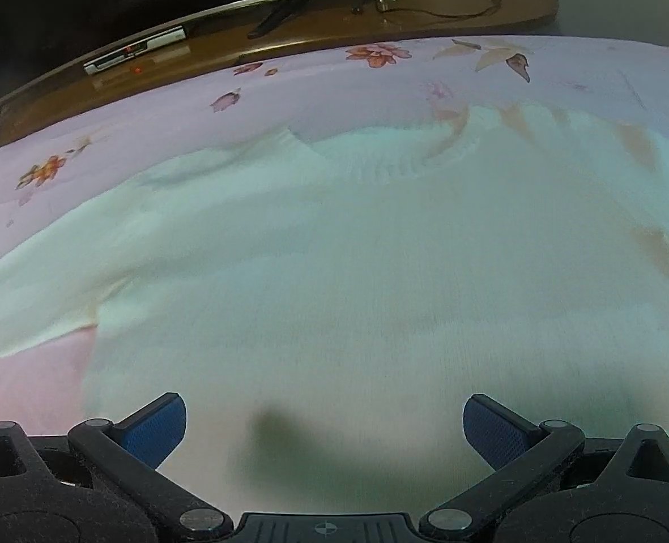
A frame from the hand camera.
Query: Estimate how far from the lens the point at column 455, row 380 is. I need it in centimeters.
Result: Depth: 18.6 cm.
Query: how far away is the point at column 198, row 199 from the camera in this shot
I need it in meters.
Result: Approximately 0.295 m.
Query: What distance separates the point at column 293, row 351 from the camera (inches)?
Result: 8.2 in from the camera.
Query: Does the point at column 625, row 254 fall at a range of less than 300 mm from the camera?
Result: Yes
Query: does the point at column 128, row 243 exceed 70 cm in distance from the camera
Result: No
